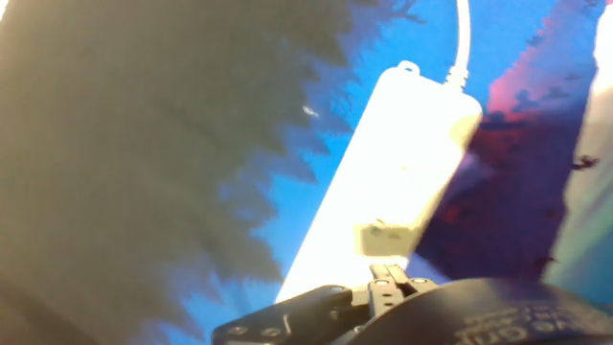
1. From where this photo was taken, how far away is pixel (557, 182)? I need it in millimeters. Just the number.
318
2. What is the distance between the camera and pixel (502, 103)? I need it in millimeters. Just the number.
313
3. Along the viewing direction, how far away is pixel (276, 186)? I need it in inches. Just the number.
13.4
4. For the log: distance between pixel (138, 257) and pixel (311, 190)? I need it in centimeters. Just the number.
15.8
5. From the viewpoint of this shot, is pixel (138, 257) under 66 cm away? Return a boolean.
true
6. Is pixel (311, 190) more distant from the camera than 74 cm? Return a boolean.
false
